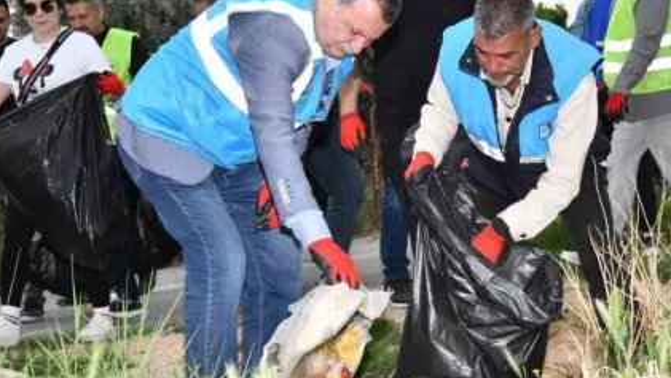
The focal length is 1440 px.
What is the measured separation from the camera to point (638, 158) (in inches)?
290

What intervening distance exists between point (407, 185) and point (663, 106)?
278 centimetres

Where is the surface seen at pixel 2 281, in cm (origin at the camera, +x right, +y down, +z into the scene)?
(-161, 45, 704)

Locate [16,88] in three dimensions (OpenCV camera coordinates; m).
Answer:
(-1.46, -0.46, 6.64)

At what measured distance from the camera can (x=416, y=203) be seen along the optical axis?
15.8ft

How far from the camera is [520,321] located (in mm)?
4675

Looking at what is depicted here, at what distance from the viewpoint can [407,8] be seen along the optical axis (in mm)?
6500

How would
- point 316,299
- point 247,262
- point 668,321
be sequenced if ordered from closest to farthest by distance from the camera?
point 668,321 → point 316,299 → point 247,262

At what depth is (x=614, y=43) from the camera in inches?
293

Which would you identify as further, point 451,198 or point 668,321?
point 451,198

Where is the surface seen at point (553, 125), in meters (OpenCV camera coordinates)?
(0.73, -0.21, 4.80)

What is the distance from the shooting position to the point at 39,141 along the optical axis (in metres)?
5.96

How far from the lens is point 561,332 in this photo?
20.1 feet

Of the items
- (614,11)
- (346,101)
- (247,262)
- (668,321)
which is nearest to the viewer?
(668,321)

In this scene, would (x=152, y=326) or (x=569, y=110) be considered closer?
(x=569, y=110)

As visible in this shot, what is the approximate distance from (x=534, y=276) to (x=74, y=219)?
2.04 metres

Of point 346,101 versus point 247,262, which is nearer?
point 247,262

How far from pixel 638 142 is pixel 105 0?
1148 inches

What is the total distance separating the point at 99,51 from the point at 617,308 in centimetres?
419

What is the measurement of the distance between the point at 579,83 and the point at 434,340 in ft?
3.20

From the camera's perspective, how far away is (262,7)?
4134 mm

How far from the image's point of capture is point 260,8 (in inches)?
163

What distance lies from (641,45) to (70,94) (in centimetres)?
286
